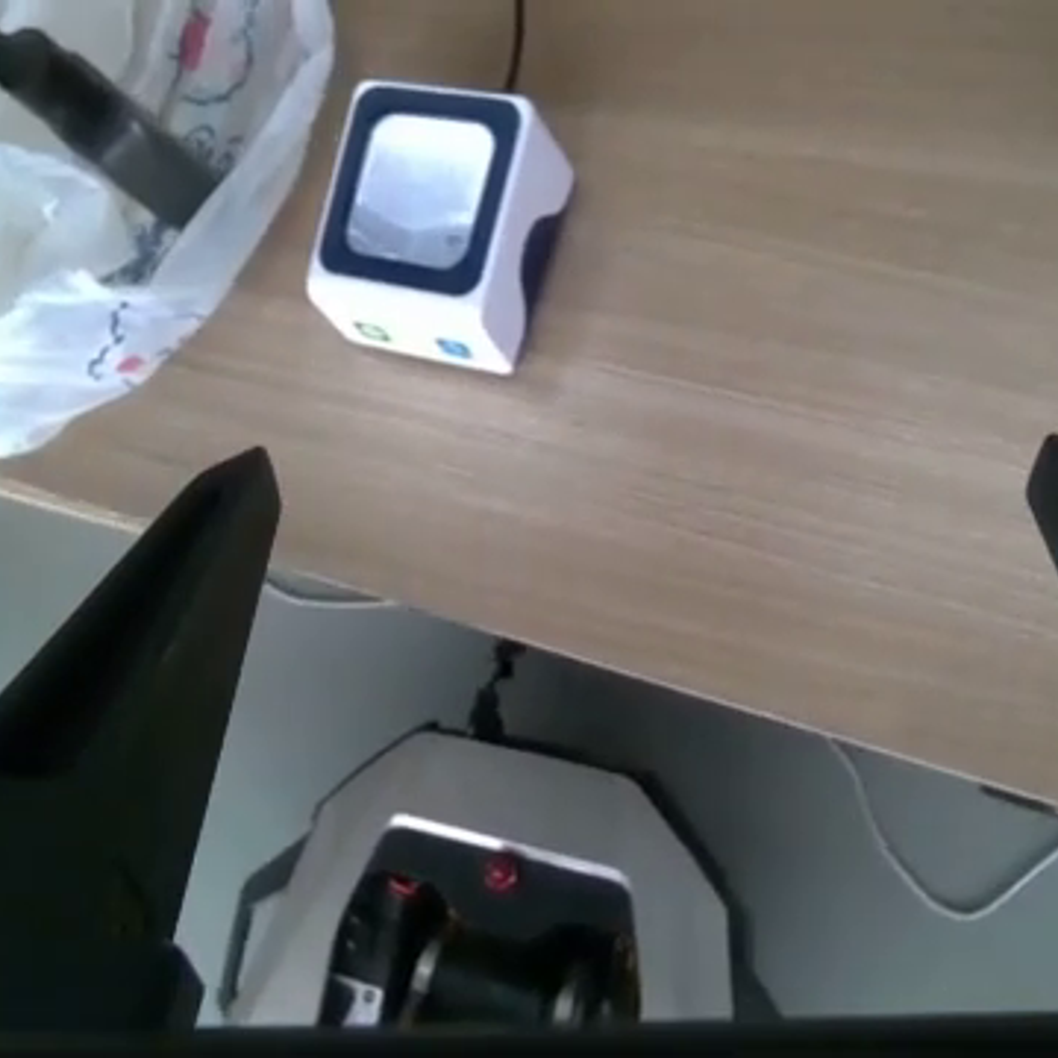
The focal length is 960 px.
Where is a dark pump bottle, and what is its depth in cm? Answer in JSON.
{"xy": [48, 74], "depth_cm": 42.1}
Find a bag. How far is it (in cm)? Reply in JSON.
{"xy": [54, 289], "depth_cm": 43.4}
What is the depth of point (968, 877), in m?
1.027
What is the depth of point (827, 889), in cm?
105.8
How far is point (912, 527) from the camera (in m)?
0.408
